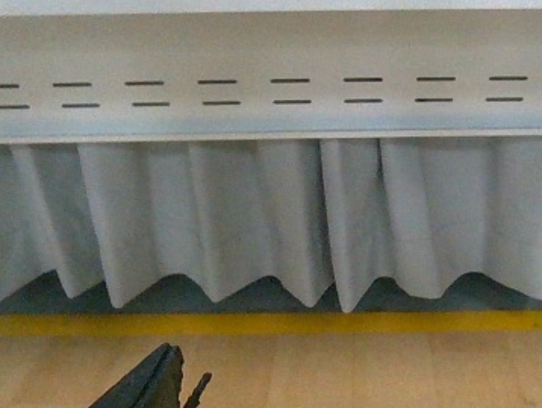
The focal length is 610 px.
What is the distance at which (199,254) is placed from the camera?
97.1 cm

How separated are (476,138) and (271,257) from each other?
368mm

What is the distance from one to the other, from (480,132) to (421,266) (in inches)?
9.21

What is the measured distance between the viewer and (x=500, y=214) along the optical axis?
2.897ft

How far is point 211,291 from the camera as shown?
0.946 m

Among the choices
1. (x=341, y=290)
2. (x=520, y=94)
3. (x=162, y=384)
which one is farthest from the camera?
(x=341, y=290)

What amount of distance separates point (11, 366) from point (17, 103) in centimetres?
40.4

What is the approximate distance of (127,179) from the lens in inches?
36.31

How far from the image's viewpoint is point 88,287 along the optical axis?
1.025 metres

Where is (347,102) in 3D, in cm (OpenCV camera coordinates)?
(9.9, -13.0, 77.0)

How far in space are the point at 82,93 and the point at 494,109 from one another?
1.727ft

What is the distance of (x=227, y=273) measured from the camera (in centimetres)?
96.0

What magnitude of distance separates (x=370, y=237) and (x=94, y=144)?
1.348ft

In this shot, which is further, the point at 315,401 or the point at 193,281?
the point at 193,281

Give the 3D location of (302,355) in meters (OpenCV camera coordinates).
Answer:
(0.048, 0.228, 0.908)

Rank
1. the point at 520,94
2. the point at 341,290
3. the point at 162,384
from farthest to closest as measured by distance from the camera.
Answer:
the point at 341,290, the point at 520,94, the point at 162,384

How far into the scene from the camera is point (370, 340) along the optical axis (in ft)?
3.016

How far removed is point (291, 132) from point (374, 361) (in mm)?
363

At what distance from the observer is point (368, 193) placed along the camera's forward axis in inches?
34.47

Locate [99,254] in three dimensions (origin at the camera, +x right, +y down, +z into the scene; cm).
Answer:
(-27.3, 8.1, 101.7)

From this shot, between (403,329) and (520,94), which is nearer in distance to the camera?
(520,94)

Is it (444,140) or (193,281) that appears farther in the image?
(193,281)

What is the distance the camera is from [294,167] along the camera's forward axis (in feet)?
2.763
